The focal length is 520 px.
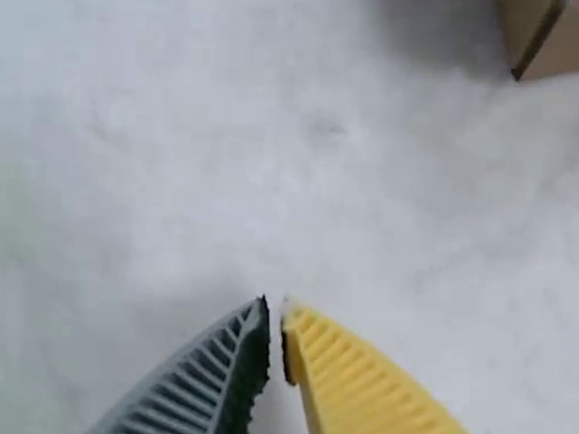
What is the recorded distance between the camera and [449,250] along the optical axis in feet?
0.532

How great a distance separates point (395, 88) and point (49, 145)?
0.405ft

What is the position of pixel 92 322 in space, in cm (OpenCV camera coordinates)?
(-6.8, 3.6, 18.2)

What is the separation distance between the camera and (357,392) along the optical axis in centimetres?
9.6

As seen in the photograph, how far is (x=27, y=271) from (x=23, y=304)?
0.012 meters

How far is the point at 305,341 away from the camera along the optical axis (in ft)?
0.371

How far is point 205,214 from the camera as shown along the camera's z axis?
179 mm

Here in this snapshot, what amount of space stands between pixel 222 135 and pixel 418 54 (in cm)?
7.1

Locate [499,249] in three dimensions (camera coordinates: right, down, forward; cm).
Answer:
(6.4, 1.0, 15.9)

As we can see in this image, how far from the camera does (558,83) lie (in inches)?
6.34

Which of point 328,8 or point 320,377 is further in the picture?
point 328,8

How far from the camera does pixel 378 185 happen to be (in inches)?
6.64

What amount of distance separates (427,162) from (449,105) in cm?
2.0

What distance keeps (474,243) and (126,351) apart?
0.118 m

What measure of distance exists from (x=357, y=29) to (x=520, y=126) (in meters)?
0.062

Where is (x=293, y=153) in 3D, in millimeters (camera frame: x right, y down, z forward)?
(1, -21, 175)

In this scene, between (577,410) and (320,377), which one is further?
(577,410)

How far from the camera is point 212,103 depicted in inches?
7.22

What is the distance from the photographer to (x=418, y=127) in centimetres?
16.9

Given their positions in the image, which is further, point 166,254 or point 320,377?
point 166,254

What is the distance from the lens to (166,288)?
0.178 m
